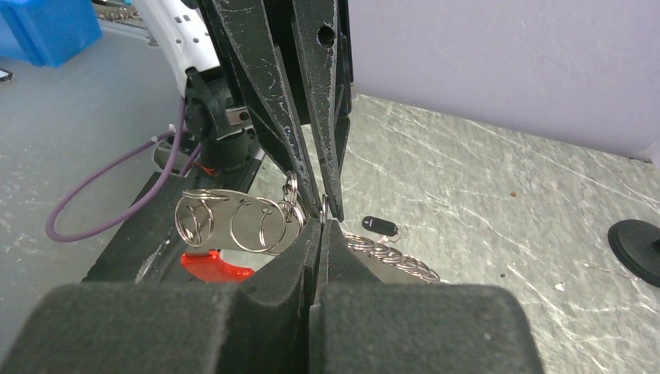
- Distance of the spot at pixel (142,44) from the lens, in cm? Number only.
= 65.1
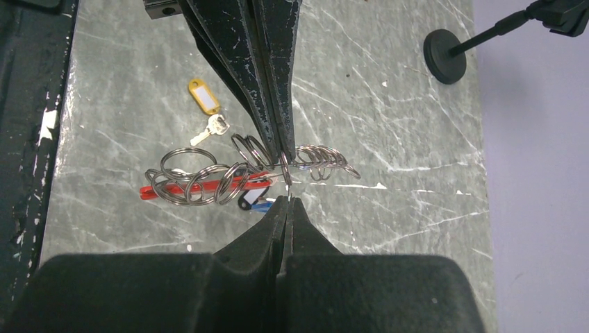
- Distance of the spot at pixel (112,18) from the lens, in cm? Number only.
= 33.8
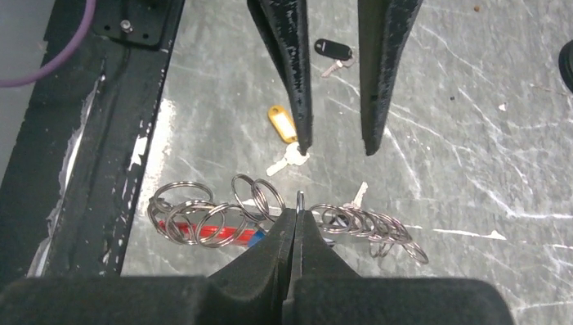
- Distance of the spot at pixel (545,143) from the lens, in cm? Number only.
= 46.5
